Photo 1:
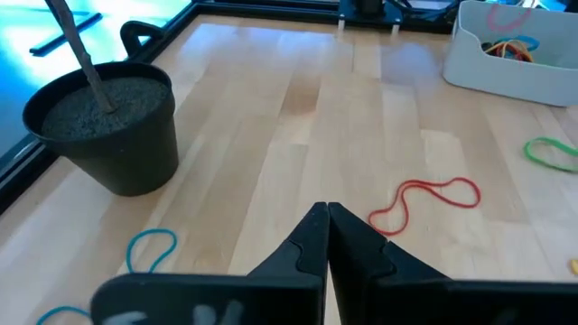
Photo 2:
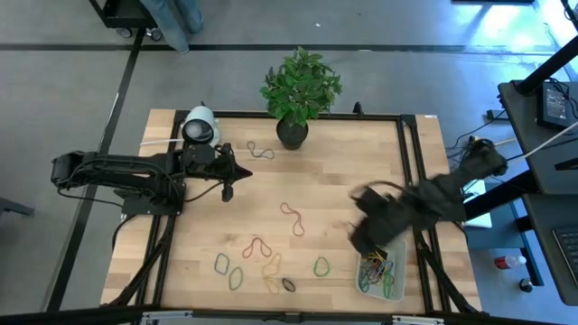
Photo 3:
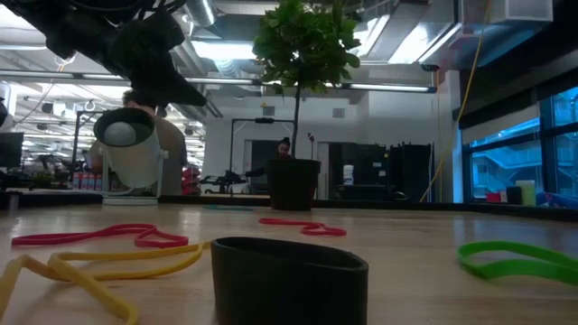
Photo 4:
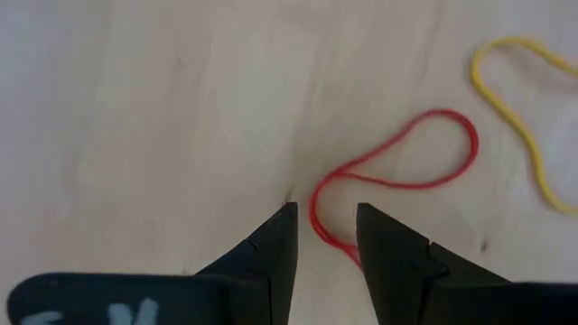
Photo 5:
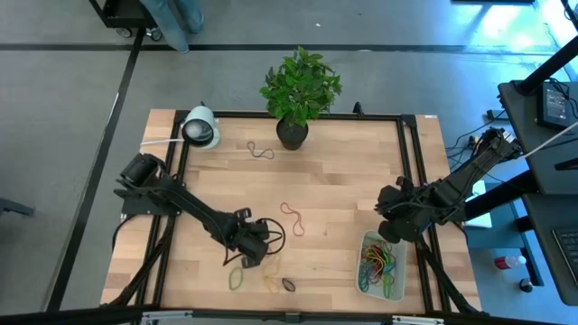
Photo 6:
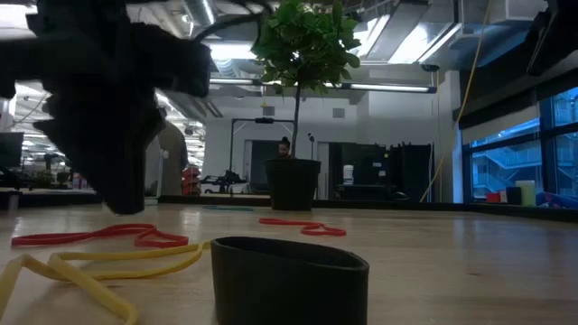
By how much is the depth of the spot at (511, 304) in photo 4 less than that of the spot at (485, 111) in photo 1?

0.373 m

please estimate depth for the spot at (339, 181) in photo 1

0.323 m

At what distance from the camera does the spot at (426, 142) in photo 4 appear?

0.125 m

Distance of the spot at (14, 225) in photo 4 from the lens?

0.141 m

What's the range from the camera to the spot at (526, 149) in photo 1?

0.358 m

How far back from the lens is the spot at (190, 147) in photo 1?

0.355 m

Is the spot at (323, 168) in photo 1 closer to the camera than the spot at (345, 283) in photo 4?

No

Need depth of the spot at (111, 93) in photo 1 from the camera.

0.285 m

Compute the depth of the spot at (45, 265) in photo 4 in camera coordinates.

0.141 m

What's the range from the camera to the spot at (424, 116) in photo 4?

0.125 m

